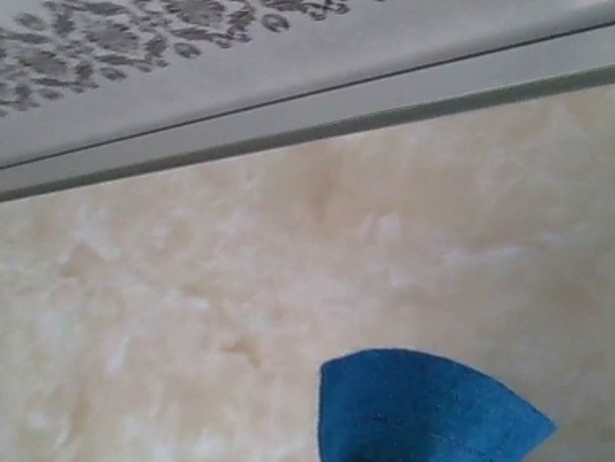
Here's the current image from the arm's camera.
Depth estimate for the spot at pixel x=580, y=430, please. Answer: 23.9 cm
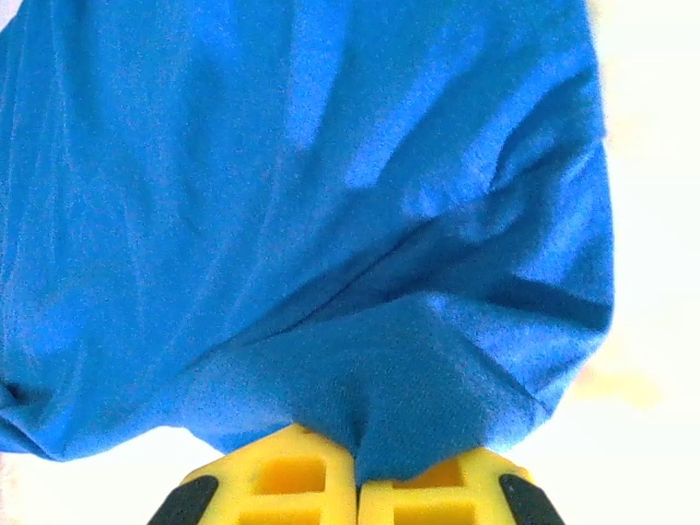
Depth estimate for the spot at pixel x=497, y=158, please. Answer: 12.6 cm
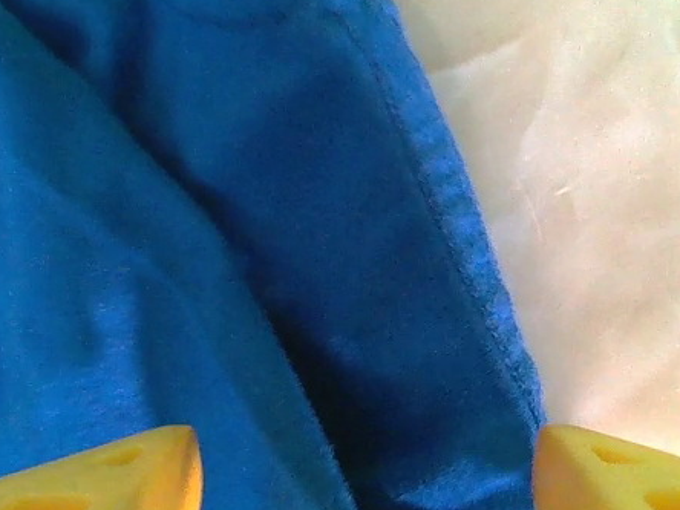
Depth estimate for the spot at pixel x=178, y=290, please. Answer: 12.0 cm
